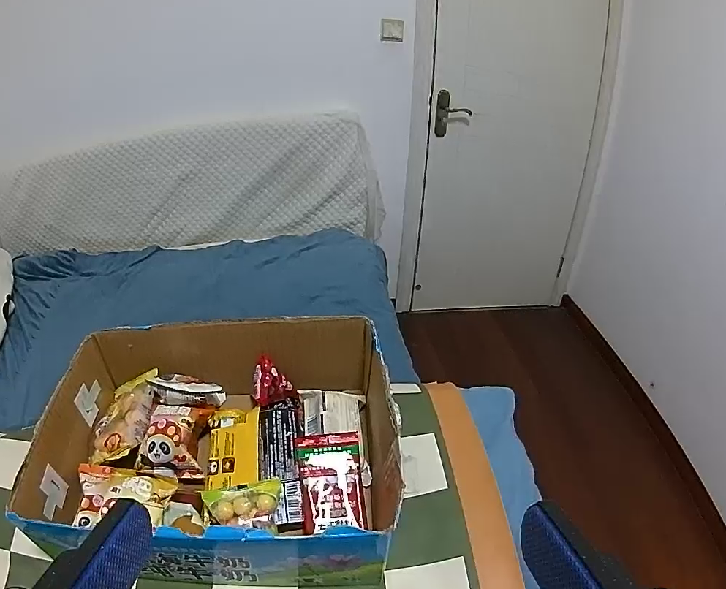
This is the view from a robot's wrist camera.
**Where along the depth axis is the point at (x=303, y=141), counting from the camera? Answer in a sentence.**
The distance between the lens and the point at (x=303, y=141) is 1.40 m.

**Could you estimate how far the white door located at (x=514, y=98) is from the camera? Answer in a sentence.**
From the viewpoint of this photo, the white door located at (x=514, y=98) is 1.51 m away.

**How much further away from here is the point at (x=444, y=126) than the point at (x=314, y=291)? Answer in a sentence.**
Subtracting the depth of the point at (x=314, y=291) from that of the point at (x=444, y=126) gives 0.35 m.

